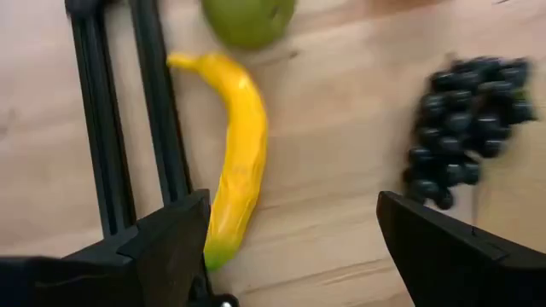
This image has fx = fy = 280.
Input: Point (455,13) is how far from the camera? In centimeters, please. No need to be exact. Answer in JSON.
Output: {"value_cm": 26}
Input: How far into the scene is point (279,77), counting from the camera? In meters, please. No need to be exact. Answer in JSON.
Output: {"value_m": 0.27}
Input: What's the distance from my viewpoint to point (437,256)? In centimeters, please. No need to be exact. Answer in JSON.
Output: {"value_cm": 7}
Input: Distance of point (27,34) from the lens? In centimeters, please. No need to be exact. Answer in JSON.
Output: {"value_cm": 28}
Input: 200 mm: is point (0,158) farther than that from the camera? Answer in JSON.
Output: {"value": true}
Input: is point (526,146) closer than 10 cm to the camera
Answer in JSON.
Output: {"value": false}
